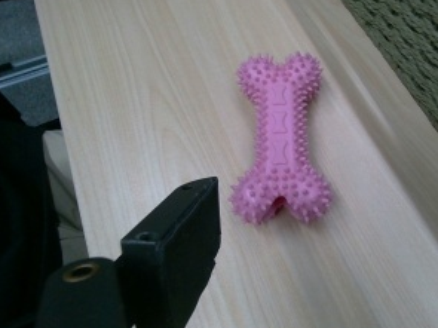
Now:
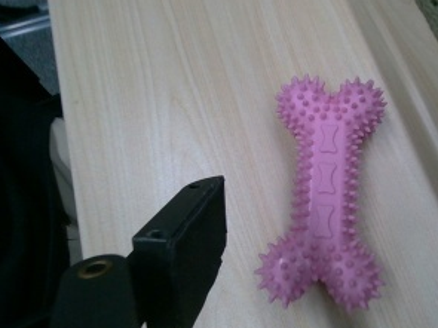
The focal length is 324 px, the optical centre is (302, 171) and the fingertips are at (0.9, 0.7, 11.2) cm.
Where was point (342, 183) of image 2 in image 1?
[291, 124]
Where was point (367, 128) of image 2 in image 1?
[309, 87]
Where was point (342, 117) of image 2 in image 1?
[288, 80]
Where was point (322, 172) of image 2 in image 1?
[275, 118]
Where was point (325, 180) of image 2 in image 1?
[278, 123]
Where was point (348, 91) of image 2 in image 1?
[291, 60]
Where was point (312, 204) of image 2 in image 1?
[269, 141]
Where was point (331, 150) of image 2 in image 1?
[281, 103]
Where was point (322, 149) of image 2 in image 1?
[274, 102]
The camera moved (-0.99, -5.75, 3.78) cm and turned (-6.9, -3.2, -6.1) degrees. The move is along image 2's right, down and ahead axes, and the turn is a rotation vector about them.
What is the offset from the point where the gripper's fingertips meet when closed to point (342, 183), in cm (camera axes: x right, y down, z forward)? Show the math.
In image 1: (291, 124)
Lens distortion: small
Corrected for the turn = (291, 124) rotated by (6.9, 3.2, 6.1) degrees = (316, 83)
Disparity in y = 83 - 183 = -100 px
Pixels from centre = 83 - 171 = -88 px
Depth = (focal length * move down - pixels from centre * move ahead) / disparity = (324 * (-5.75) - (-88) * 3.78) / (-100) = (-1863 - (-332.64)) / (-100) = -1530.36 / (-100) = 15.3 cm
Right of the camera = (x - centre x) * depth / focal length = (342 - 302) * 15.3 / 324 = 1.9 cm
Down from the camera = (y - centre y) * depth / focal length = (183 - 171) * 15.3 / 324 = 0.6 cm
Offset = (right, down, depth) - fingertips = (1.9, 0.6, 15.3) - (0.9, 0.7, 11.2) = (1.0, -0.1, 4.1) cm
Between the fingers? no
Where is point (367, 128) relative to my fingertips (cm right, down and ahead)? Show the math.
In image 1: (309, 87)
Lens distortion: small
Corrected for the turn = (309, 87) rotated by (6.9, 3.2, 6.1) degrees = (339, 46)
Disparity in y = 46 - 128 = -82 px
Pixels from centre = 46 - 171 = -125 px
Depth = (focal length * move down - pixels from centre * move ahead) / disparity = (324 * (-5.75) - (-125) * 3.78) / (-82) = (-1863 - (-472.5)) / (-82) = -1390.5 / (-82) = 17.0 cm
Right of the camera = (x - centre x) * depth / focal length = (367 - 302) * 17.0 / 324 = 3.4 cm
Down from the camera = (y - centre y) * depth / focal length = (128 - 171) * 17.0 / 324 = -2.3 cm
Offset = (right, down, depth) - fingertips = (3.4, -2.3, 17.0) - (0.9, 0.7, 11.2) = (2.5, -3.0, 5.8) cm
Between the fingers? no
